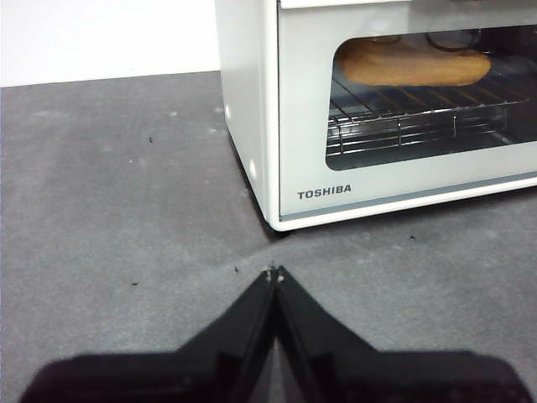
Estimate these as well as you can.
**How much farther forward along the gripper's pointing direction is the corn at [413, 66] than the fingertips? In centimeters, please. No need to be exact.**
In the pointing direction, the distance still to close between the jaws and the corn at [413, 66] is 25 cm.

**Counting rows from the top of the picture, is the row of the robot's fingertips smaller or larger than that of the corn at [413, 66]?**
The row number is larger for the robot's fingertips.

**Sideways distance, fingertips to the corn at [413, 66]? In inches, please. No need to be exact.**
Seen from the wrist camera, the corn at [413, 66] is offset from the fingertips by 5 in to the right.

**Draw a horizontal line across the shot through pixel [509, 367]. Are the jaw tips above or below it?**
The jaw tips appear above pixel [509, 367] in the shot.

